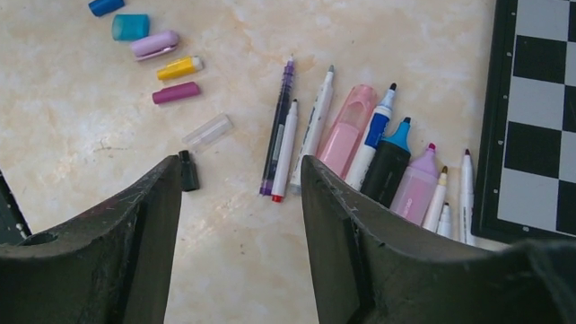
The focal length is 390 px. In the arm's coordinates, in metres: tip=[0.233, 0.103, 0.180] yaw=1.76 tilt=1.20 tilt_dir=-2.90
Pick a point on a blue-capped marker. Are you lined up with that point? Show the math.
Blue-capped marker: at (382, 112)
Going straight down, the gripper lands at: (274, 205)
Error right in the picture ≈ 0.088 m
Error up in the picture ≈ 0.069 m
Picture right, in the arm's axes = (cos(yaw), sin(yaw)) = (cos(1.76), sin(1.76)) = (-0.188, 0.982)
Picture up, in the arm's axes = (-sin(yaw), cos(yaw)) = (-0.982, -0.188)
Move = error right × picture right + error up × picture up = 0.088 × (-0.188, 0.982) + 0.069 × (-0.982, -0.188) = (-0.084, 0.073) m
Target = tip + move = (0.233, 0.103) + (-0.084, 0.073) = (0.149, 0.176) m
Distance to move = √((-0.084)² + 0.073²) = 0.111 m
Lined up (within 0.02 m)? 0.111 ≥ 0.02, so no
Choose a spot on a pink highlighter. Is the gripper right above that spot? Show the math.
Pink highlighter: at (343, 142)
Going straight down, the gripper lands at: (274, 205)
Error right in the picture ≈ 0.056 m
Error up in the picture ≈ 0.046 m
Picture right, in the arm's axes = (cos(yaw), sin(yaw)) = (cos(1.76), sin(1.76)) = (-0.188, 0.982)
Picture up, in the arm's axes = (-sin(yaw), cos(yaw)) = (-0.982, -0.188)
Move = error right × picture right + error up × picture up = 0.056 × (-0.188, 0.982) + 0.046 × (-0.982, -0.188) = (-0.056, 0.046) m
Target = tip + move = (0.233, 0.103) + (-0.056, 0.046) = (0.177, 0.149) m
Distance to move = √((-0.056)² + 0.046²) = 0.072 m
Lined up (within 0.02 m)? 0.072 ≥ 0.02, so no
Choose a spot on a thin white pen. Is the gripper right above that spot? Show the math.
Thin white pen: at (319, 112)
Going straight down, the gripper lands at: (274, 205)
Error right in the picture ≈ 0.039 m
Error up in the picture ≈ 0.072 m
Picture right, in the arm's axes = (cos(yaw), sin(yaw)) = (cos(1.76), sin(1.76)) = (-0.188, 0.982)
Picture up, in the arm's axes = (-sin(yaw), cos(yaw)) = (-0.982, -0.188)
Move = error right × picture right + error up × picture up = 0.039 × (-0.188, 0.982) + 0.072 × (-0.982, -0.188) = (-0.078, 0.025) m
Target = tip + move = (0.233, 0.103) + (-0.078, 0.025) = (0.155, 0.128) m
Distance to move = √((-0.078)² + 0.025²) = 0.082 m
Lined up (within 0.02 m)? 0.082 ≥ 0.02, so no
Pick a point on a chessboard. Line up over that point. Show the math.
Chessboard: at (554, 173)
Going straight down, the gripper lands at: (274, 205)
Error right in the picture ≈ 0.199 m
Error up in the picture ≈ 0.017 m
Picture right, in the arm's axes = (cos(yaw), sin(yaw)) = (cos(1.76), sin(1.76)) = (-0.188, 0.982)
Picture up, in the arm's axes = (-sin(yaw), cos(yaw)) = (-0.982, -0.188)
Move = error right × picture right + error up × picture up = 0.199 × (-0.188, 0.982) + 0.017 × (-0.982, -0.188) = (-0.054, 0.192) m
Target = tip + move = (0.233, 0.103) + (-0.054, 0.192) = (0.179, 0.295) m
Distance to move = √((-0.054)² + 0.192²) = 0.199 m
Lined up before moving (within 0.02 m)? 0.199 ≥ 0.02, so no
